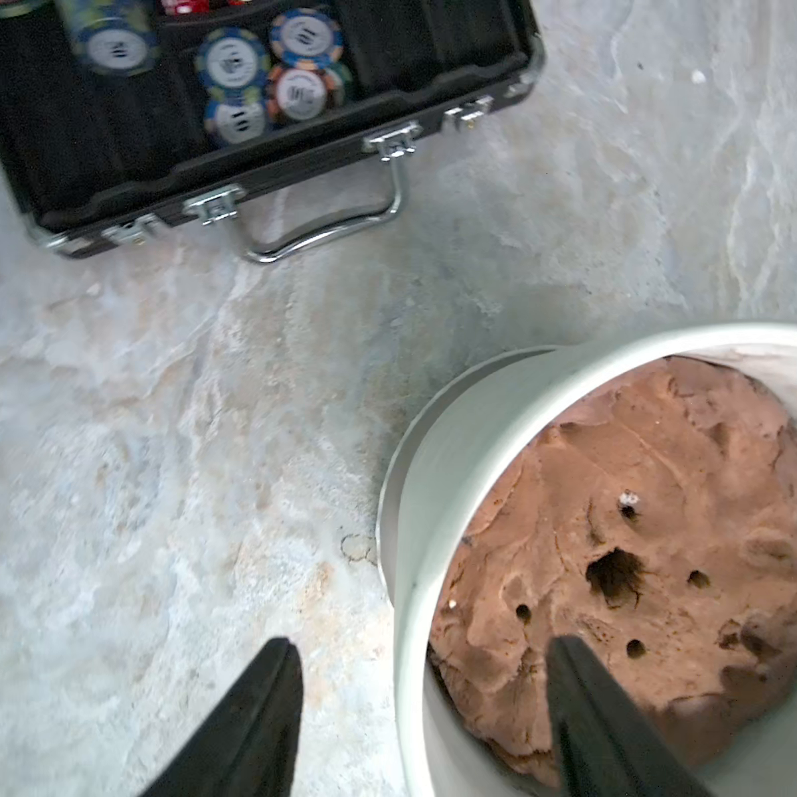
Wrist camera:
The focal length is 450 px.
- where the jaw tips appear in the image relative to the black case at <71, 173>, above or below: below
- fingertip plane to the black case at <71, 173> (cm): 21.7
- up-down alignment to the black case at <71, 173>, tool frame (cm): up 8.3
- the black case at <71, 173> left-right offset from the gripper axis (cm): left 20.0
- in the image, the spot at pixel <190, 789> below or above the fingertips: below
